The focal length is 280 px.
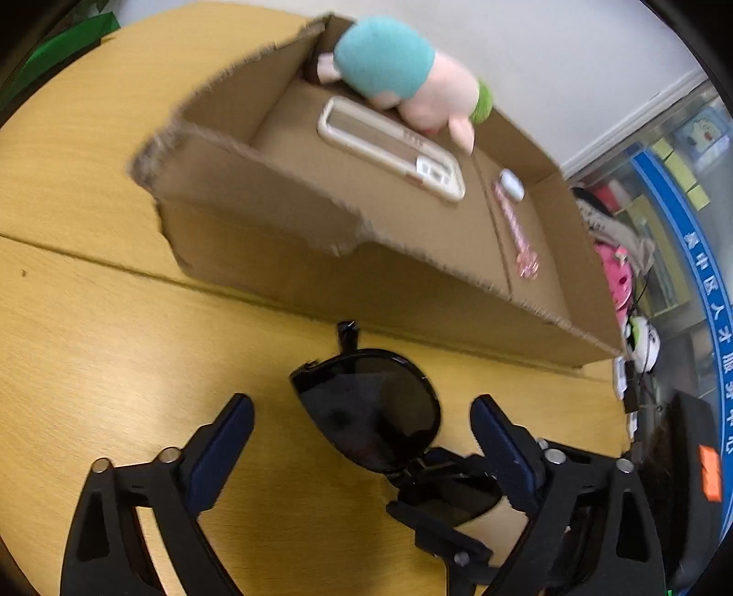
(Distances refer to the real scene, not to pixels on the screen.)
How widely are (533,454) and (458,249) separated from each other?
190 mm

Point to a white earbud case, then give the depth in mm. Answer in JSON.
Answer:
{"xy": [511, 186], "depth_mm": 327}

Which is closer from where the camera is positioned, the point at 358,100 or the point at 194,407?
the point at 194,407

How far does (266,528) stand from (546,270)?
1.337 ft

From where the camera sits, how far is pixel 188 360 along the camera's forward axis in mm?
110

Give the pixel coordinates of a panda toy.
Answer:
(643, 339)

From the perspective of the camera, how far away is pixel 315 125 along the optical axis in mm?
194

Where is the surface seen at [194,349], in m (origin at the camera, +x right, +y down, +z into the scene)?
(-0.078, 0.015, 0.113)

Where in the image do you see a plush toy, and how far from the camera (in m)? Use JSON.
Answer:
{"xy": [403, 78], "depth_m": 0.197}

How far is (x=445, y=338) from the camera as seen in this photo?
0.576 ft

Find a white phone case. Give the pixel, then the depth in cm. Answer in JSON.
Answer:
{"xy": [390, 146], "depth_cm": 23.1}

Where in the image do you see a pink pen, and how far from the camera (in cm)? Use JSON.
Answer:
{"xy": [517, 233], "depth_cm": 28.1}

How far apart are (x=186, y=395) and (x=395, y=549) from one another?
14.1cm

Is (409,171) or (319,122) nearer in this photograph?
(319,122)

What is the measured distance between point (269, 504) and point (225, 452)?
0.154 feet

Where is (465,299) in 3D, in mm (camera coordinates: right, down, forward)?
(39, -7, 102)

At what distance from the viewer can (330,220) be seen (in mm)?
67

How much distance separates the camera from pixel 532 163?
14.28 inches

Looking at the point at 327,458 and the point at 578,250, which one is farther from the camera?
the point at 578,250

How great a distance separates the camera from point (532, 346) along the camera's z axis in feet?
0.572

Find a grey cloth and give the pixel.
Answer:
[609, 224]

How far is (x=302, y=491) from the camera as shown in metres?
0.114

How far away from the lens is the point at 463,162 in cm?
30.5
